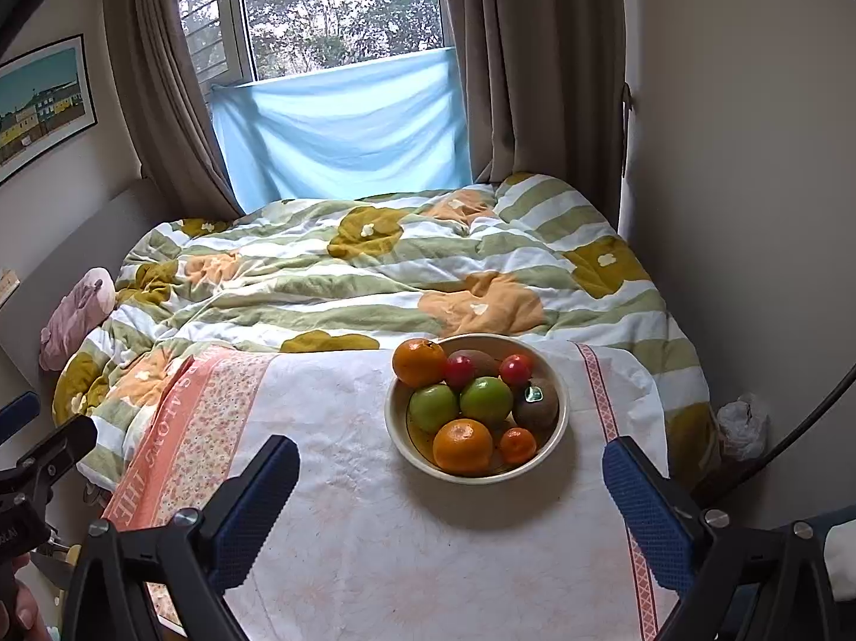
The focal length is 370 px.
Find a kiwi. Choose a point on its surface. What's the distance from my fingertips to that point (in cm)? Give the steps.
Where the fingertips would meet: pixel (451, 437), depth ≈ 12.9 cm
Kiwi: pixel (538, 403), depth ≈ 36.0 cm
Ahead = object depth - fingertip depth = 36.0 - 12.9 = 23.1 cm
Right of the fingertips ≈ 9.0 cm
Down from the fingertips ≈ 3.1 cm
Total distance = sqrt(ahead^2 + right^2 + down^2) = sqrt(23.1^2 + 9.0^2 + 3.1^2) = 25.0 cm
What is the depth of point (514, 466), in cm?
34.4
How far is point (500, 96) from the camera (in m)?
0.997
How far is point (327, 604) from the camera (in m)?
0.259
